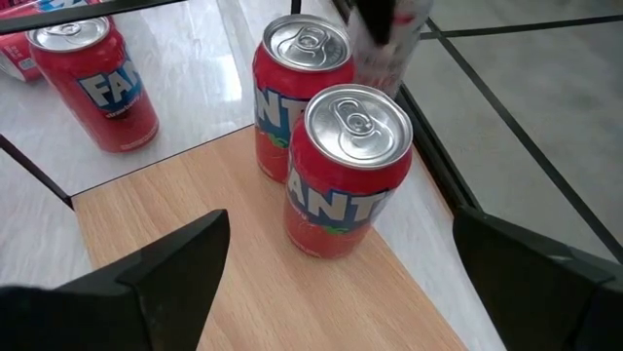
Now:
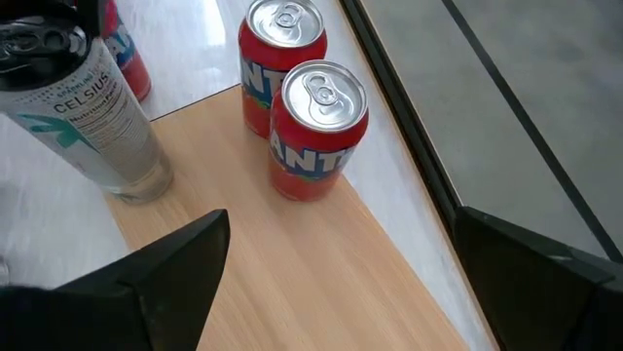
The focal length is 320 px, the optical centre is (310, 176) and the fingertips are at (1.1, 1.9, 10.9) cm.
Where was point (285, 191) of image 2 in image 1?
[305, 246]
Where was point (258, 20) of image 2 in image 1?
[276, 44]
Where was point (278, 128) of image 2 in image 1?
[300, 165]
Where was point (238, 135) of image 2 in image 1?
[249, 179]
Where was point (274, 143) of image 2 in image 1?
[293, 186]
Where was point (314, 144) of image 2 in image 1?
[346, 185]
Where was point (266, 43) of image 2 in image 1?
[284, 66]
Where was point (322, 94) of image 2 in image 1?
[354, 122]
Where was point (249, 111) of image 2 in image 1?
[263, 152]
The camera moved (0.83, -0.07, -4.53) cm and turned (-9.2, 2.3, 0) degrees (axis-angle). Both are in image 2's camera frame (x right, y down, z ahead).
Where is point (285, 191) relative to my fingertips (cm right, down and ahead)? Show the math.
Same point in image 1: (305, 246)
Lens distortion: small
Without the rotation = (305, 246) rotated by (9.2, -2.3, 0) degrees = (292, 194)
Shift in x = 292 − 285 = 7 px, too small to triangulate
Depth by eye ≈ 28.0 cm
Right of the camera = (x − centre x) × depth / focal length = (285 − 310) × 28.0 / 320 = -2.2 cm
Down from the camera = (y − centre y) × depth / focal length = (191 − 176) × 28.0 / 320 = 1.3 cm
Offset = (right, down, depth) − fingertips = (-2.2, 1.3, 28.0) − (1.1, 1.9, 10.9) = (-3.3, -0.6, 17.1) cm
Would the fingertips close on that exact spot? no
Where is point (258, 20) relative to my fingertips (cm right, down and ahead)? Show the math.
Same point in image 1: (276, 44)
Lens distortion: small
Without the rotation = (276, 44) rotated by (9.2, -2.3, 0) degrees = (259, -22)
Shift in y = -22 − 20 = -42 px
Pixels from centre = -22 − 176 = -198 px
Depth = (focal length × move down − pixels from centre × move ahead) / shift = (320 × (-0.07) − (-198) × (-4.53)) / (-42) = (-22.4 − 896.94) / (-42) = -919.34 / (-42) = 21.9 cm
Right of the camera = (x − centre x) × depth / focal length = (258 − 310) × 21.9 / 320 = -3.6 cm
Down from the camera = (y − centre y) × depth / focal length = (20 − 176) × 21.9 / 320 = -10.7 cm
Offset = (right, down, depth) − fingertips = (-3.6, -10.7, 21.9) − (1.1, 1.9, 10.9) = (-4.7, -12.6, 11.0) cm
Would the fingertips close on that exact spot? no
